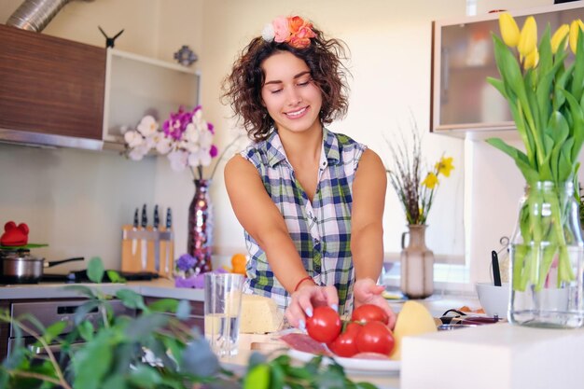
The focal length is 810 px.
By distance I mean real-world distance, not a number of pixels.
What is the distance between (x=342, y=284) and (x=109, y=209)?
8.20ft

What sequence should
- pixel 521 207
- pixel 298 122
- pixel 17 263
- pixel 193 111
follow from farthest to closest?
pixel 193 111
pixel 17 263
pixel 298 122
pixel 521 207

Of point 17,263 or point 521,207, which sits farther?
point 17,263

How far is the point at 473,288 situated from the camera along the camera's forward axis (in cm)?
365

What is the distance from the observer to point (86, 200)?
4289 millimetres

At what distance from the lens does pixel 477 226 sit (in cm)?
367

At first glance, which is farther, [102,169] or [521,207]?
[102,169]

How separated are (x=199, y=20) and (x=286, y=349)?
4.09 m

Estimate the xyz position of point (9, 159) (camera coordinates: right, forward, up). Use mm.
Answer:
(-1367, 3930, 167)

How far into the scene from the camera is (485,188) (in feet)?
12.0

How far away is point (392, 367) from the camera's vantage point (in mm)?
1084

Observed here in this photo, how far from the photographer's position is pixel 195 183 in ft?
13.8

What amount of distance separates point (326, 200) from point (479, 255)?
67.1 inches

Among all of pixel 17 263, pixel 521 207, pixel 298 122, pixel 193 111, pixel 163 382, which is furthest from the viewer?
pixel 193 111

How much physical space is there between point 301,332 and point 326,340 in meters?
0.18

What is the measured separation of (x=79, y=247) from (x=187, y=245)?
0.61 m

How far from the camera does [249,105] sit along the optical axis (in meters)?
2.24

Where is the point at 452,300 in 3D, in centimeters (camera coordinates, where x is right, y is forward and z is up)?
(68, 342, -45)

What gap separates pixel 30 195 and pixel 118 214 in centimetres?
55

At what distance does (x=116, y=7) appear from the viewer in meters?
4.42

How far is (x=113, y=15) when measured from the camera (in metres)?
4.40

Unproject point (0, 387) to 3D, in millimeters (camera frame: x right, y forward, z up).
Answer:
(-239, 665, -158)
